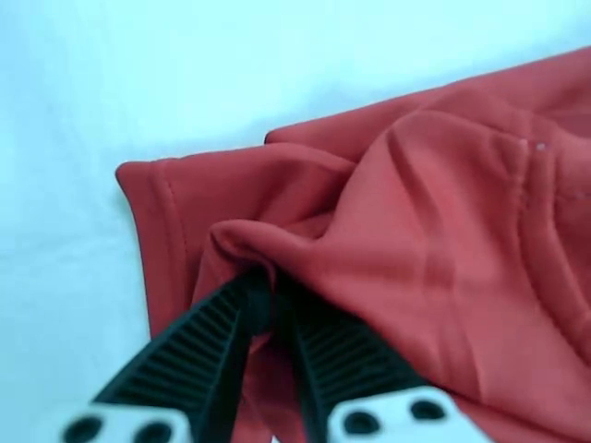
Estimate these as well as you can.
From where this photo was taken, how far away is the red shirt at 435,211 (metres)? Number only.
0.129
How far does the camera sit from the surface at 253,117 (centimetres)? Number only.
14.0
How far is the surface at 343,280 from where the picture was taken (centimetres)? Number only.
11.7
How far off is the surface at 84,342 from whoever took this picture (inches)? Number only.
6.1
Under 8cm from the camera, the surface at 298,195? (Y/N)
N
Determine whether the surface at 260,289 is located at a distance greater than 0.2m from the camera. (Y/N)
N
